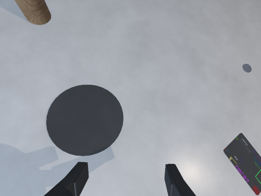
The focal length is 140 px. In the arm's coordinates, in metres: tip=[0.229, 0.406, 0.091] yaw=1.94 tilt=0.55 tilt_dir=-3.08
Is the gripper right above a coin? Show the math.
Coin: pixel (247, 68)
Where the gripper would land: (121, 162)
Offset right in the picture ≈ 0.252 m
Offset up in the picture ≈ 0.187 m
Picture right, in the arm's axes = (cos(yaw), sin(yaw)) = (cos(1.94), sin(1.94)) = (-0.361, 0.933)
Picture up, in the arm's axes = (-sin(yaw), cos(yaw)) = (-0.933, -0.361)
Move = offset right × picture right + offset up × picture up = 0.252 × (-0.361, 0.933) + 0.187 × (-0.933, -0.361) = (-0.265, 0.168) m
New position = tip + move = (0.229, 0.406) + (-0.265, 0.168) = (-0.036, 0.574) m
Length of the move = √((-0.265)² + 0.168²) = 0.314 m
Lined up (within 0.02 m)? 0.314 ≥ 0.02, so no
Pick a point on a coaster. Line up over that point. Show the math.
Coaster: pixel (85, 120)
Where the gripper would land: (121, 162)
Offset right in the picture ≈ -0.054 m
Offset up in the picture ≈ 0.056 m
Picture right, in the arm's axes = (cos(yaw), sin(yaw)) = (cos(1.94), sin(1.94)) = (-0.361, 0.933)
Picture up, in the arm's axes = (-sin(yaw), cos(yaw)) = (-0.933, -0.361)
Move = offset right × picture right + offset up × picture up = -0.054 × (-0.361, 0.933) + 0.056 × (-0.933, -0.361) = (-0.033, -0.071) m
New position = tip + move = (0.229, 0.406) + (-0.033, -0.071) = (0.196, 0.335) m
Length of the move = √((-0.033)² + (-0.071)²) = 0.078 m
Already lined up (within 0.02 m)? 0.078 ≥ 0.02, so no
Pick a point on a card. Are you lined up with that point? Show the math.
Card: pixel (248, 163)
Where the gripper would land: (121, 162)
Offset right in the picture ≈ 0.214 m
Offset up in the picture ≈ -0.001 m
Picture right, in the arm's axes = (cos(yaw), sin(yaw)) = (cos(1.94), sin(1.94)) = (-0.361, 0.933)
Picture up, in the arm's axes = (-sin(yaw), cos(yaw)) = (-0.933, -0.361)
Move = offset right × picture right + offset up × picture up = 0.214 × (-0.361, 0.933) + (-0.001) × (-0.933, -0.361) = (-0.076, 0.200) m
New position = tip + move = (0.229, 0.406) + (-0.076, 0.200) = (0.153, 0.606) m
Length of the move = √((-0.076)² + 0.200²) = 0.214 m
Lined up (within 0.02 m)? 0.214 ≥ 0.02, so no
